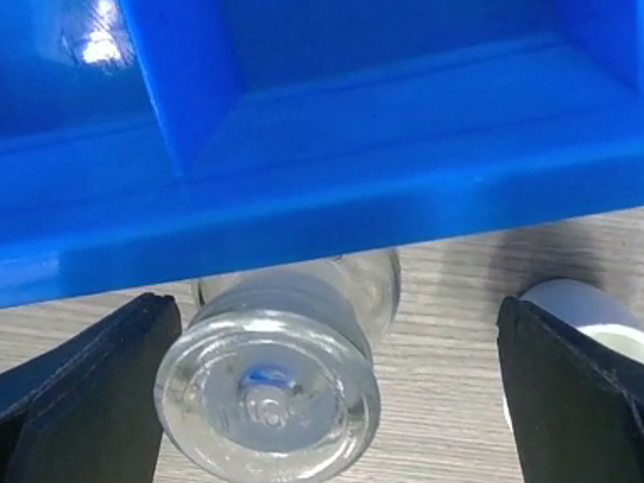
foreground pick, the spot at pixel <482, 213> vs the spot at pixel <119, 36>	The spot at pixel <482, 213>.
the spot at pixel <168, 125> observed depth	0.117 m.
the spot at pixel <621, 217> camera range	0.185 m.
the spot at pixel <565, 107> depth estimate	0.108 m.
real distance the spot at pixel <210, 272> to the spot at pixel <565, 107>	0.064 m.
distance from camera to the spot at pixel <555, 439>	0.110 m.
